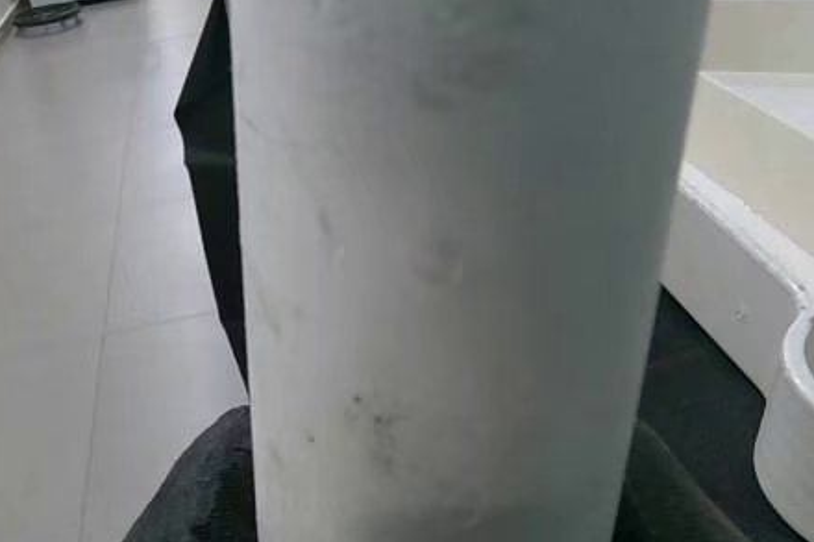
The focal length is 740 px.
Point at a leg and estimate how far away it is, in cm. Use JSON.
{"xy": [465, 300], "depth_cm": 5.4}
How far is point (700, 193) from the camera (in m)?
0.280
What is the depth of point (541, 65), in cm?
5.0
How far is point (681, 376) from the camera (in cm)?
27.0
